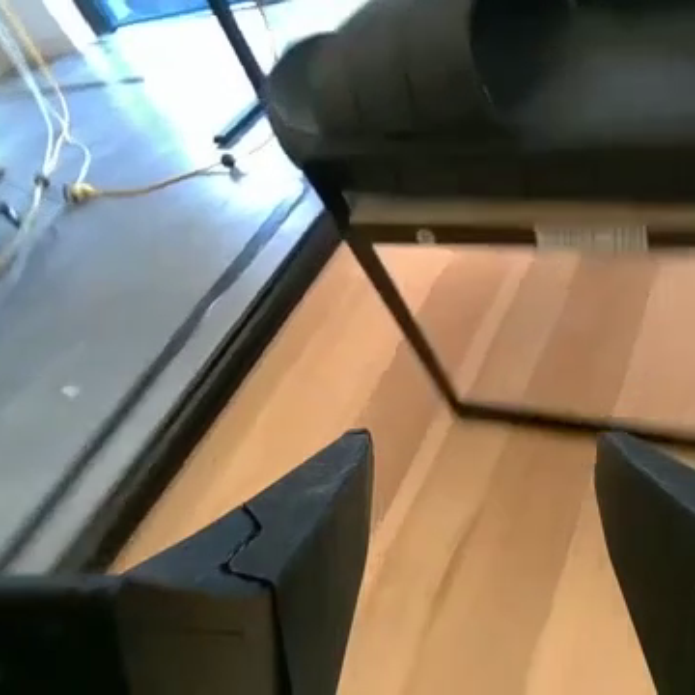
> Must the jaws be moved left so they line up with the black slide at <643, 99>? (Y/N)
N
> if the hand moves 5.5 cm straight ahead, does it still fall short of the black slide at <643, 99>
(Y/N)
Y
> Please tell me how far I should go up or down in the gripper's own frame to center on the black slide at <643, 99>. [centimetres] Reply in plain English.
Shift 6.4 cm up to line up.
